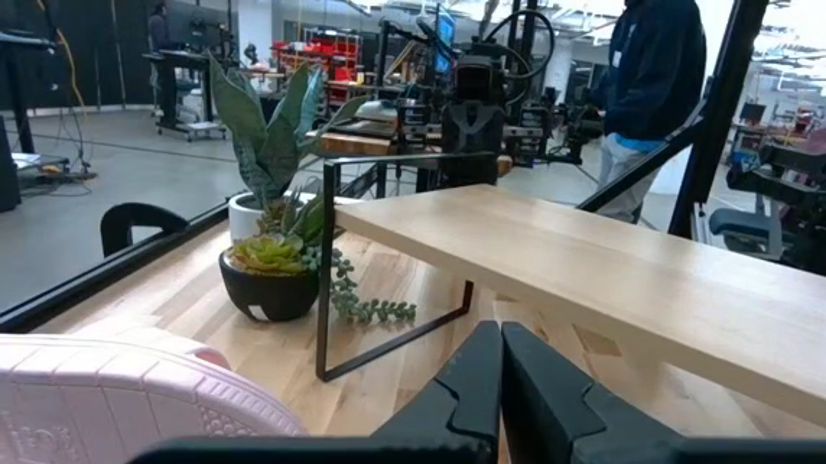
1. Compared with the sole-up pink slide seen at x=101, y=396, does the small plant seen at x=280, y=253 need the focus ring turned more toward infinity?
yes
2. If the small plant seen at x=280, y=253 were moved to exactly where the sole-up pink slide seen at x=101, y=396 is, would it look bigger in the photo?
yes
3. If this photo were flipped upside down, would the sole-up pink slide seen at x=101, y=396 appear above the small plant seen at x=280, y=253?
yes
